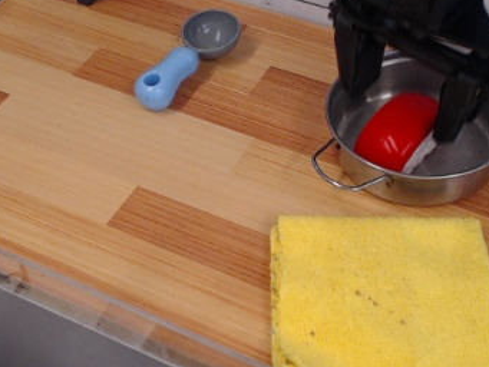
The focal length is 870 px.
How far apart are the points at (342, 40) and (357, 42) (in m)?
0.010
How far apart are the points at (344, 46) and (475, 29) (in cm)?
6.9
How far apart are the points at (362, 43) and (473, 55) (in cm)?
5.9
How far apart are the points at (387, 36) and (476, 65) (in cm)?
4.9
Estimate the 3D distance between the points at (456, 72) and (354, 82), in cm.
6.4
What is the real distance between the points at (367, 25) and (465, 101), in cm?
6.3
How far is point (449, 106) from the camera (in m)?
0.419
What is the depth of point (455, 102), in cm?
41.5
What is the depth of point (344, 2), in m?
0.443
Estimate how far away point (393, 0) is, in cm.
40.7
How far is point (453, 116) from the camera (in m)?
0.422
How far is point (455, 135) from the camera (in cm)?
43.2
